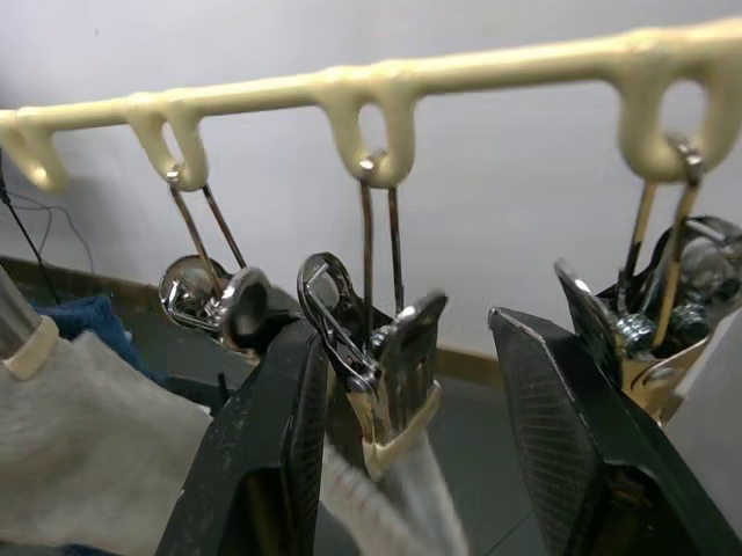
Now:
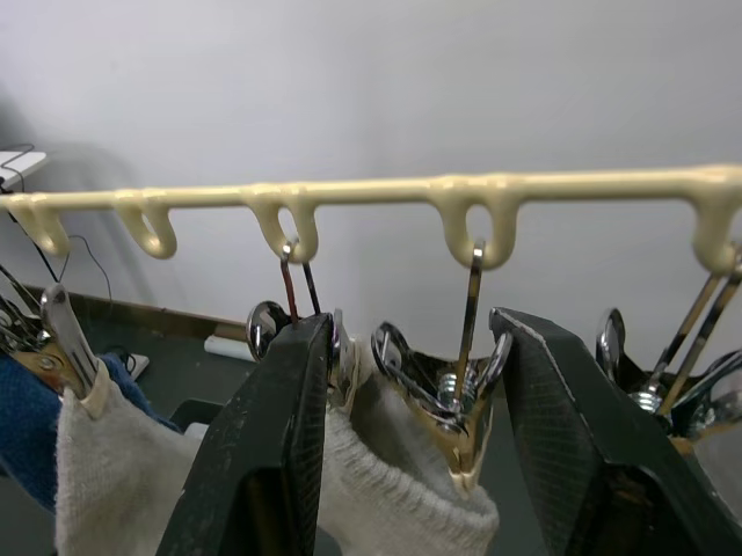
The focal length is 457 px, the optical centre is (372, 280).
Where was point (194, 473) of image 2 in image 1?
on the gripper
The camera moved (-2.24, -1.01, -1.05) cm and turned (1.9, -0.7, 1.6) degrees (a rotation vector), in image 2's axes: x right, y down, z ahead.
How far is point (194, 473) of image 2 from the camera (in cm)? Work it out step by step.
Same point in image 1: it moves with the camera, so can't triangulate
Estimated depth ≈ 6.2 cm
